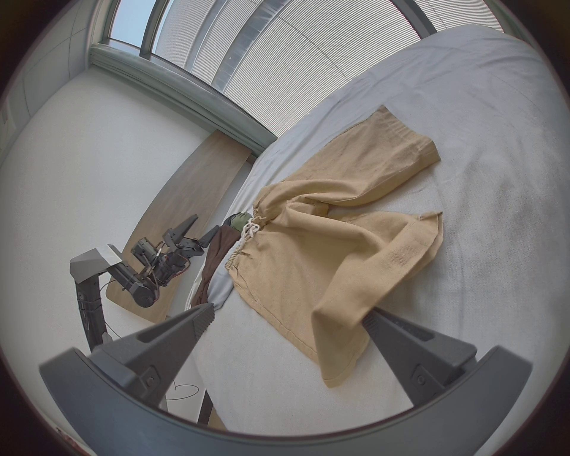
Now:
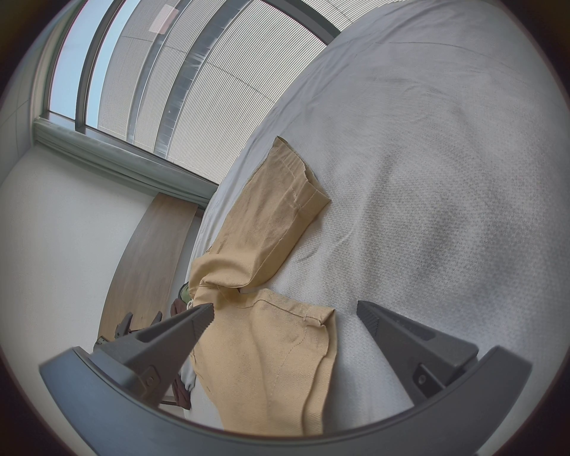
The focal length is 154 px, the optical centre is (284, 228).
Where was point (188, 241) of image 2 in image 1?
[236, 181]
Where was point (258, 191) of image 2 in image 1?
[359, 142]
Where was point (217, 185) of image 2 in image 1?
[276, 137]
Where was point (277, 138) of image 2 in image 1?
[382, 105]
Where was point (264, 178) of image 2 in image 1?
[367, 133]
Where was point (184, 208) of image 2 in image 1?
[238, 150]
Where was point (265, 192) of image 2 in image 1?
[368, 143]
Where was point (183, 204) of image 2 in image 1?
[238, 147]
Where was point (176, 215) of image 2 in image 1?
[229, 155]
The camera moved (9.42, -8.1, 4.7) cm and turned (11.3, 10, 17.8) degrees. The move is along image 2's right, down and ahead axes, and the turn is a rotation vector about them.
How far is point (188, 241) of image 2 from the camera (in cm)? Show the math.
Same point in image 1: (236, 181)
Lens distortion: too large to triangulate
Depth ≈ 106.4 cm
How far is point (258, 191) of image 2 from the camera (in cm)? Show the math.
Same point in image 1: (359, 142)
Lens distortion: too large to triangulate
Depth ≈ 26.7 cm
